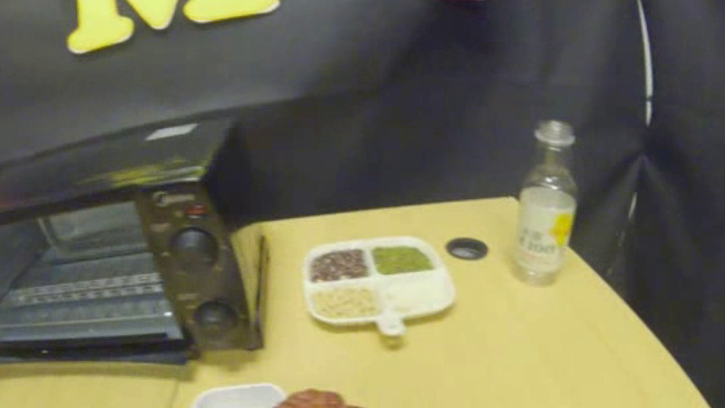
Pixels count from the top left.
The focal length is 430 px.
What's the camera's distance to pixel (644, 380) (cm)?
approx. 31.0 cm
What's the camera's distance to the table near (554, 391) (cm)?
approx. 31.6 cm
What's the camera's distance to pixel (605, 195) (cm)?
approx. 84.3 cm
